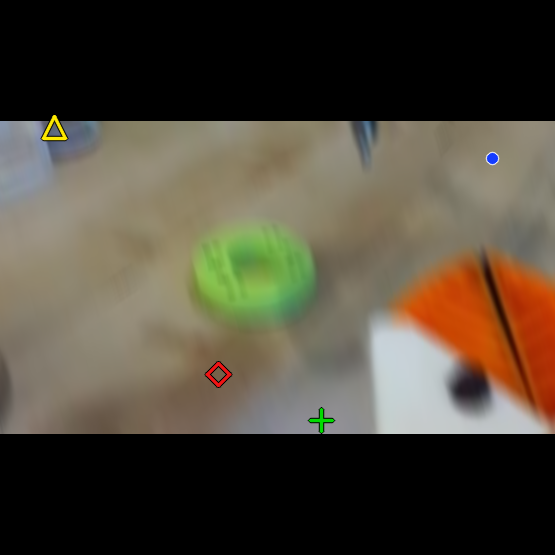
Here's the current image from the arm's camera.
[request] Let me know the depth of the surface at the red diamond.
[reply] ~365 mm
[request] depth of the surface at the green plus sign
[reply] ~338 mm
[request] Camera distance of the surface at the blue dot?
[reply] ~593 mm
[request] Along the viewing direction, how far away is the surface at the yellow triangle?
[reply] ~564 mm
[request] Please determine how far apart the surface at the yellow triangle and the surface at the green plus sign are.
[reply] ~402 mm
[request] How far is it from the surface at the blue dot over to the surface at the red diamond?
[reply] ~405 mm
